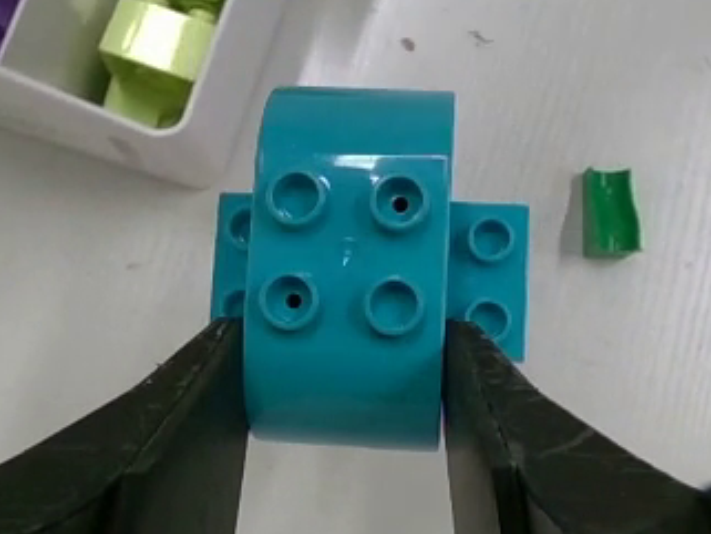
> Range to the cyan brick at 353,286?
About 134 millimeters.
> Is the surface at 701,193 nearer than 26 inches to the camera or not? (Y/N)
Y.
